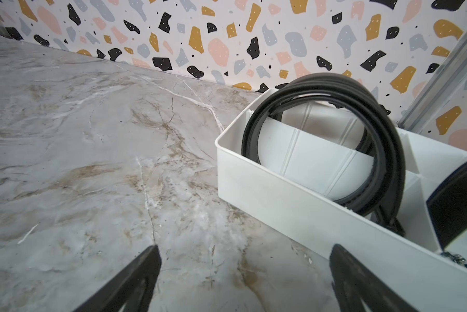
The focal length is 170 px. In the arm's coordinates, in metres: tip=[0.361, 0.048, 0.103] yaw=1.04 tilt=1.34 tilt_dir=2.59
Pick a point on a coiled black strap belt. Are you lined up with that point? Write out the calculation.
Coiled black strap belt: at (376, 197)
Spot straight below the gripper: (235, 300)
Offset right in the picture ≈ 0.121 m
Offset up in the picture ≈ 0.059 m
Picture right, in the arm's axes = (cos(yaw), sin(yaw)) = (cos(1.04), sin(1.04)) = (0.506, 0.862)
Picture up, in the arm's axes = (-sin(yaw), cos(yaw)) = (-0.862, 0.506)
Move = offset right * picture right + offset up * picture up = 0.121 * (0.506, 0.862) + 0.059 * (-0.862, 0.506) = (0.010, 0.134) m
New position = tip + move = (0.361, 0.048) + (0.010, 0.134) = (0.371, 0.182) m
Distance to move = sqrt(0.010^2 + 0.134^2) = 0.134 m
Lined up (within 0.02 m)? 0.134 >= 0.02, so no
